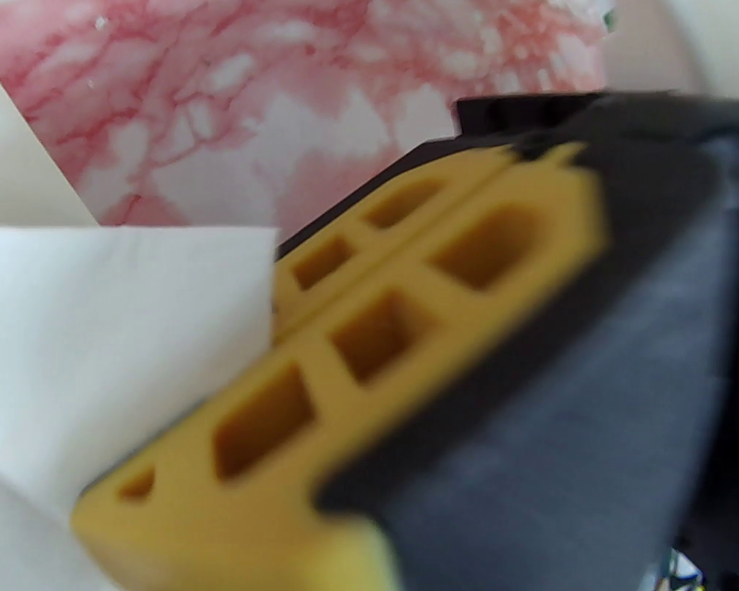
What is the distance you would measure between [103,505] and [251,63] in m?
0.12

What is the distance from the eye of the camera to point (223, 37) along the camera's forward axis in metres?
0.12

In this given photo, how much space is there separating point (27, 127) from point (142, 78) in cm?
3.3

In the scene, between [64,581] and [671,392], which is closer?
[671,392]

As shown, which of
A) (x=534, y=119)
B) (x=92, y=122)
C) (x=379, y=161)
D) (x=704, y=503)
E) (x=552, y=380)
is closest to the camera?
(x=552, y=380)

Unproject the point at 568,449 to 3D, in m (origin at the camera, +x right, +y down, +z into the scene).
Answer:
(0.012, 0.009, 0.027)

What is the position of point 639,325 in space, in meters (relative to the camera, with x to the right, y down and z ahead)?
(0.017, 0.002, 0.027)

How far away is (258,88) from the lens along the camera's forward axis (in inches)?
5.04

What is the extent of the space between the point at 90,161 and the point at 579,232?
102 mm

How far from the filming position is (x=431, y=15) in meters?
0.19

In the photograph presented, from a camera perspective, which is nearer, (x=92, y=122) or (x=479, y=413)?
(x=479, y=413)

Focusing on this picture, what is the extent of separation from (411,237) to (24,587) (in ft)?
0.36

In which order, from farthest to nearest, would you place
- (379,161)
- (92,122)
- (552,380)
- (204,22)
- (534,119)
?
(379,161), (204,22), (92,122), (534,119), (552,380)

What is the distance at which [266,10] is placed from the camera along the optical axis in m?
0.13

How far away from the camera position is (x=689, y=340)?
0.03 metres

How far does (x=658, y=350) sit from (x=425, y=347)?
16 mm

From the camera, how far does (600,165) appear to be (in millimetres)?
39

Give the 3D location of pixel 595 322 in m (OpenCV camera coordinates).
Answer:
(0.014, 0.002, 0.027)

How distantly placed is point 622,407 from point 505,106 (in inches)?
2.59

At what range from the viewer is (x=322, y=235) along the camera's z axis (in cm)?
6.2

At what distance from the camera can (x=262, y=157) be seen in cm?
12.9

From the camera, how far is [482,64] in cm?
21.6
